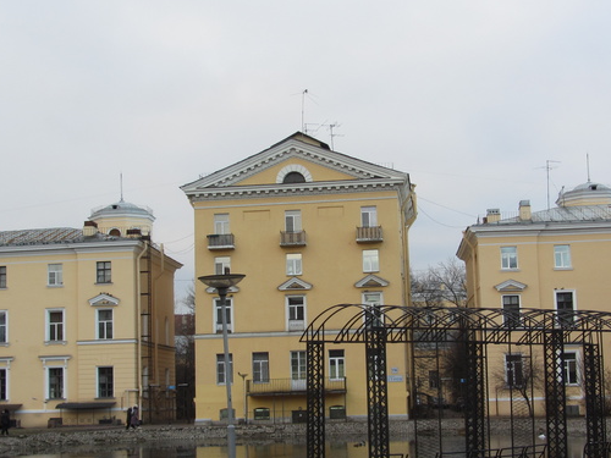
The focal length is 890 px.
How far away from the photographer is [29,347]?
176ft

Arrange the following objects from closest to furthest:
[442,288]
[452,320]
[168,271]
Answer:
[452,320] < [168,271] < [442,288]

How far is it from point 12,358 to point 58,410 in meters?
4.33

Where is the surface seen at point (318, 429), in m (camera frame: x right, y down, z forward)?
(0.20, 3.14, 13.90)

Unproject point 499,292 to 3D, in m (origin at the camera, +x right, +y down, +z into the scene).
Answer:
(11.36, 3.74, 52.32)

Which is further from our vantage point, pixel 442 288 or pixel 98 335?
pixel 442 288

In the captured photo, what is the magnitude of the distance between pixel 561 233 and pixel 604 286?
3.92m

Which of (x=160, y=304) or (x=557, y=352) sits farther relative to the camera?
(x=160, y=304)

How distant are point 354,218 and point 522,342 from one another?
124 ft

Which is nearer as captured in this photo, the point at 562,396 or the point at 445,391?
the point at 562,396

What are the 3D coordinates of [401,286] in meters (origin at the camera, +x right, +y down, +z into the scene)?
(5.54, 3.32, 51.53)

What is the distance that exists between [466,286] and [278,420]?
21710mm

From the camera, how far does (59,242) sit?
179 feet

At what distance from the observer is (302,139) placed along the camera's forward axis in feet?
180

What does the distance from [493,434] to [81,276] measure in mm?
29932

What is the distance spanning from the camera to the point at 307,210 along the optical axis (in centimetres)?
5225

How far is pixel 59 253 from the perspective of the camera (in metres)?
54.5

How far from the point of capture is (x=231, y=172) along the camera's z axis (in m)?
52.6

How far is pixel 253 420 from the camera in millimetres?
48571

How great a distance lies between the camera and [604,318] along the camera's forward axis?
15.6 metres

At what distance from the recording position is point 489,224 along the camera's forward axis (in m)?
53.6

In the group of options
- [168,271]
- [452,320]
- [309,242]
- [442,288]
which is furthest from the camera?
[442,288]

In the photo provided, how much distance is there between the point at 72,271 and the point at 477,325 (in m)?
43.8
